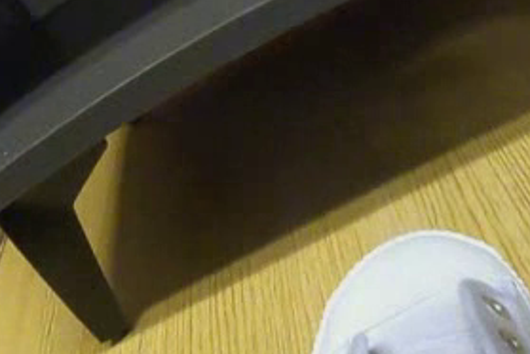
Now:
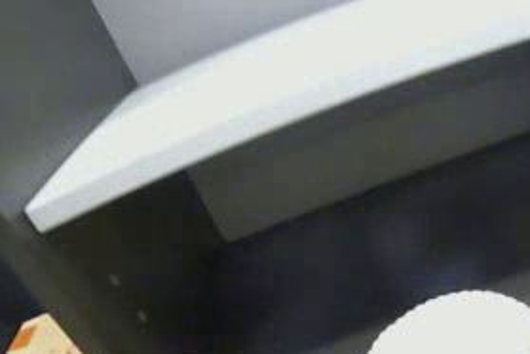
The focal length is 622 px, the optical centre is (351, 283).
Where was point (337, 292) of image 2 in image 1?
[122, 8]
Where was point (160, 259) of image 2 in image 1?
out of view
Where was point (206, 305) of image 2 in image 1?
out of view
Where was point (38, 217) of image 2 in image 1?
out of view
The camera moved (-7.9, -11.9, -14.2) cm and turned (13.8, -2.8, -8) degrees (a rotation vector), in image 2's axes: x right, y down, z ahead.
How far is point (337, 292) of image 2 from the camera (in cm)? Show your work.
Same point in image 1: (122, 8)
Lens distortion: too large to triangulate
Depth ≈ 47.5 cm
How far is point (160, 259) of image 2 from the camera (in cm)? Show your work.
Same point in image 1: out of view, so can't triangulate
Depth ≈ 43.3 cm
